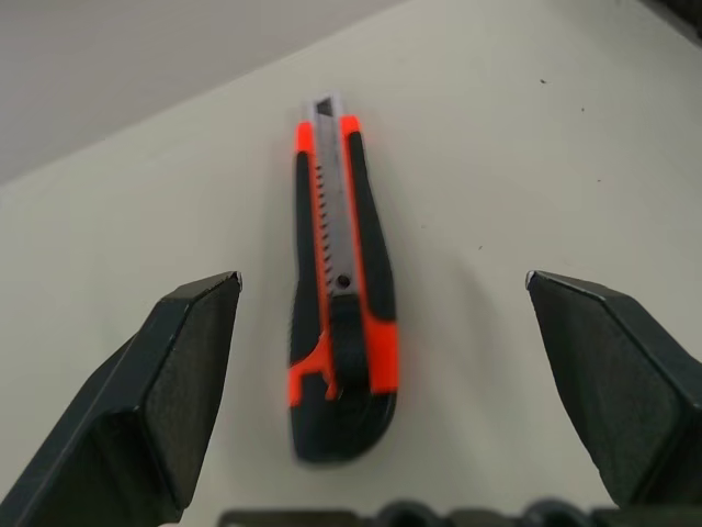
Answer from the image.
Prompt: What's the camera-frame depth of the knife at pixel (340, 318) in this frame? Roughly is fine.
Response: 14 centimetres

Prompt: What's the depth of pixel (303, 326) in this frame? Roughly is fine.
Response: 14 centimetres

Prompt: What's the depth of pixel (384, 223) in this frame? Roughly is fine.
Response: 17 centimetres

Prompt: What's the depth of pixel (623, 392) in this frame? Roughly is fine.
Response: 7 centimetres

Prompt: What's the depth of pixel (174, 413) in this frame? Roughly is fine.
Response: 7 centimetres

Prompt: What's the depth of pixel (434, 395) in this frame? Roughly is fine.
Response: 14 centimetres

